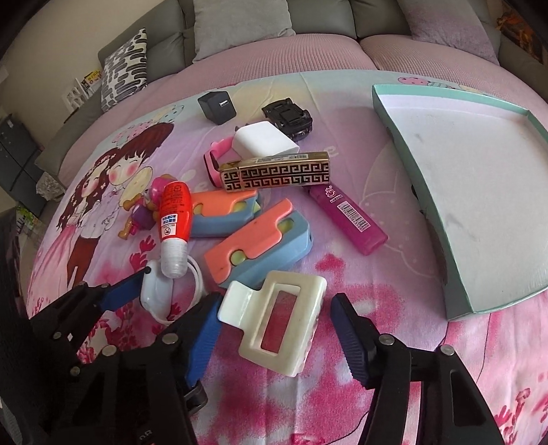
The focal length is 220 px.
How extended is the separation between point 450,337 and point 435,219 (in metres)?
0.073

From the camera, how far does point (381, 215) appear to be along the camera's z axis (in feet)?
0.468

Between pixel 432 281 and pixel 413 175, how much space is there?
7.7cm

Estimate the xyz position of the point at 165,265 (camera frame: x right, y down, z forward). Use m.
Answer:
(-0.072, 0.028, 0.132)

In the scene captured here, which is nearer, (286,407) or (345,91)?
(286,407)

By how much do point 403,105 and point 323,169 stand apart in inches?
6.24

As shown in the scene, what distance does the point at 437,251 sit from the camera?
0.110 metres

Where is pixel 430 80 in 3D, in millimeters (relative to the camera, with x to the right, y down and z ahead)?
(253, -241, 235)

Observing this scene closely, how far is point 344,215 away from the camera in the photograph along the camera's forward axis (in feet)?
0.459

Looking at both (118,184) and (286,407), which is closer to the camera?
(286,407)

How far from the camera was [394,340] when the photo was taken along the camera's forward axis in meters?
0.068

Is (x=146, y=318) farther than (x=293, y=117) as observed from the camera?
No

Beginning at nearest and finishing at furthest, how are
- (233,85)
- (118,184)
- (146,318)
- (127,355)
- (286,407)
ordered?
(127,355), (286,407), (146,318), (118,184), (233,85)

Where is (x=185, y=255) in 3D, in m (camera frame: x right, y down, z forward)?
(-0.059, 0.022, 0.138)

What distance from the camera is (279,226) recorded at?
0.461ft

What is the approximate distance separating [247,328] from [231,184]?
0.339 feet

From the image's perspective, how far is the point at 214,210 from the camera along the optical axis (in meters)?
0.165

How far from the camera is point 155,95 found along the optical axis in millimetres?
558

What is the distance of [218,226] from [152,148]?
23.3 cm

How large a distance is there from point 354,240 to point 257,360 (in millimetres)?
91

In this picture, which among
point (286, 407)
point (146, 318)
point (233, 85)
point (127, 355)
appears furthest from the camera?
point (233, 85)

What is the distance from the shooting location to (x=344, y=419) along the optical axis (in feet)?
0.261

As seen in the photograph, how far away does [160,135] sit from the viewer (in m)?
0.311
